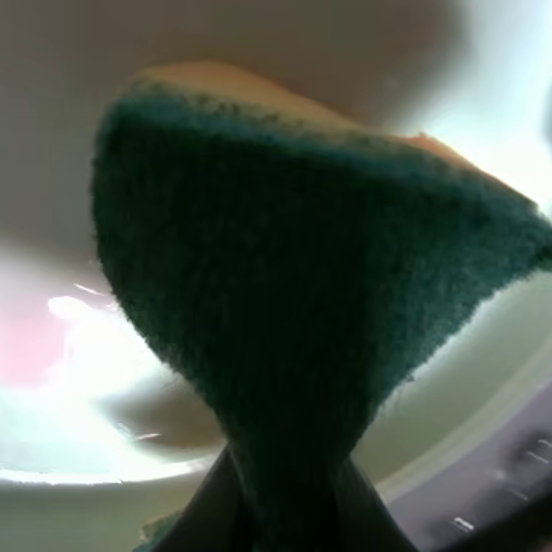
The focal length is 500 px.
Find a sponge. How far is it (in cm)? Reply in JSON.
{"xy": [310, 239], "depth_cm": 6.1}
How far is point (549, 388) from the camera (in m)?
0.16
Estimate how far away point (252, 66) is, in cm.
7.6
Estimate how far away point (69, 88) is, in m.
0.07
